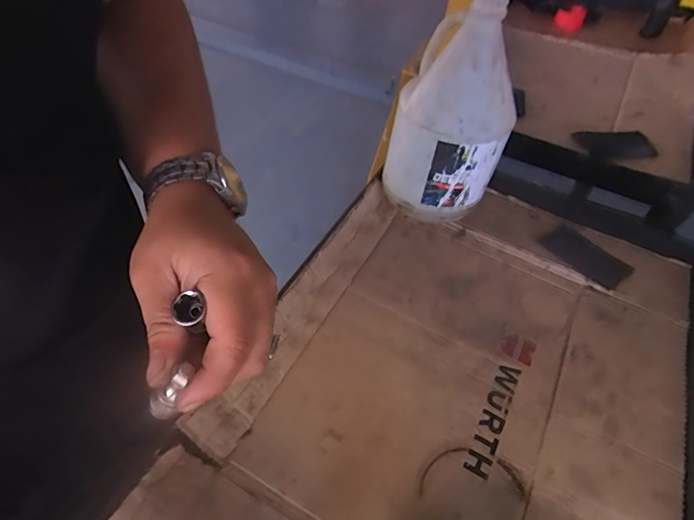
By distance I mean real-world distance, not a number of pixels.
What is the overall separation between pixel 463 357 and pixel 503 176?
32.1 centimetres

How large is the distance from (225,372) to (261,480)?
248 mm

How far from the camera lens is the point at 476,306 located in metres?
0.565

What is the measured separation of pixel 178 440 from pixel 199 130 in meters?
0.281

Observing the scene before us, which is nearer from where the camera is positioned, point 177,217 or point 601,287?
point 177,217

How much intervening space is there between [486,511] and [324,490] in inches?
5.99

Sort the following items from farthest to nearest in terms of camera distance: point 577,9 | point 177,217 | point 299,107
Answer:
point 299,107 > point 577,9 > point 177,217

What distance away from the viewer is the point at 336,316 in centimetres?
54.2

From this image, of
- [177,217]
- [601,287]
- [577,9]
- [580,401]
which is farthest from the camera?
[577,9]

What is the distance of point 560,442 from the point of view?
46.4 cm

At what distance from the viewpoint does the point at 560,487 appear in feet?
1.424

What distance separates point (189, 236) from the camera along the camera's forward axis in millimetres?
239

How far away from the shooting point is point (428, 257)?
618 millimetres

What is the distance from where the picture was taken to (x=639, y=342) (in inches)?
21.88

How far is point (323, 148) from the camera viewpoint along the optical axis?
2.384 m

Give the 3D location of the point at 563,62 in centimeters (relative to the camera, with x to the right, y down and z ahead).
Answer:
(42.9, -39.3, 93.2)

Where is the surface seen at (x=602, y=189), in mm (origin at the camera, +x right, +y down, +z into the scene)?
(409, -113, 749)

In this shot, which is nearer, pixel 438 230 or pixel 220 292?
pixel 220 292

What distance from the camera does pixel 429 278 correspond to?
1.922 ft

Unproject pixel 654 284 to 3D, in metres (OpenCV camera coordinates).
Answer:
(0.401, 0.033, 0.608)

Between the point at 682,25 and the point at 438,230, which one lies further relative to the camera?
the point at 682,25

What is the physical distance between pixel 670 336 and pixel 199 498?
1.856ft

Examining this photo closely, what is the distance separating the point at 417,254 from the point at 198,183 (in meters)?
0.392
